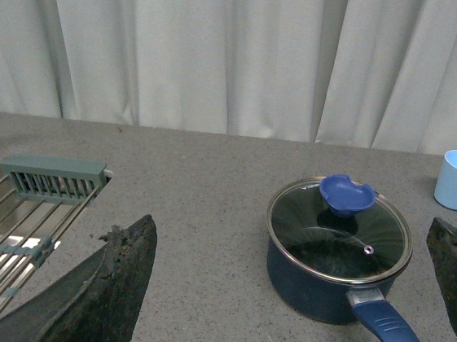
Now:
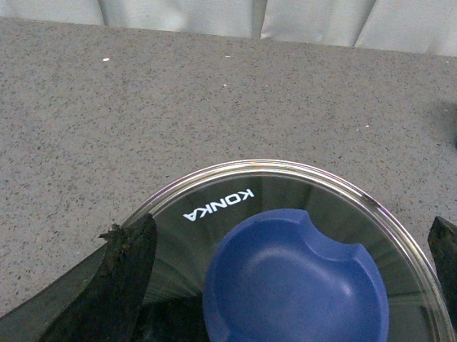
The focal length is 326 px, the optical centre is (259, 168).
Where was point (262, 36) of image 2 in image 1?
[316, 141]
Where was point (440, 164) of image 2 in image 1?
[424, 206]
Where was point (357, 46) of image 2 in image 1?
[372, 147]
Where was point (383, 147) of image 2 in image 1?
[389, 196]
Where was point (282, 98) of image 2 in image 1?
[329, 171]
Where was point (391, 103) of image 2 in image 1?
[394, 176]
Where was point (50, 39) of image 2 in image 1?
[201, 140]
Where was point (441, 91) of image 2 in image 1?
[425, 171]
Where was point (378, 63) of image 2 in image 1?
[386, 156]
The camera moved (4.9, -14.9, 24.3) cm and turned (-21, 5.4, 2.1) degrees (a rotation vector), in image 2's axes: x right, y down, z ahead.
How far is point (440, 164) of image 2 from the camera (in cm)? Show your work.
In image 1: (424, 206)
Lens distortion: small
With the camera's turn undone = (424, 206) rotated by (21, -5.4, -2.1) degrees = (390, 80)
Shift in y = 80 - 164 = -84 px
Pixels from centre = 80 - 168 = -88 px
Depth = (focal length * move down - pixels from centre * move ahead) / shift = (326 * (-14.9) - (-88) * 24.3) / (-84) = (-4857.4 - (-2138.4)) / (-84) = -2719 / (-84) = 32.4 cm
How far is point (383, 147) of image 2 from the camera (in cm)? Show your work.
In image 1: (389, 196)
Lens distortion: small
With the camera's turn undone = (389, 196) rotated by (21, -5.4, -2.1) degrees = (357, 71)
Shift in y = 71 - 147 = -76 px
Pixels from centre = 71 - 168 = -97 px
Depth = (focal length * move down - pixels from centre * move ahead) / shift = (326 * (-14.9) - (-97) * 24.3) / (-76) = (-4857.4 - (-2357.1)) / (-76) = -2500.3 / (-76) = 32.9 cm
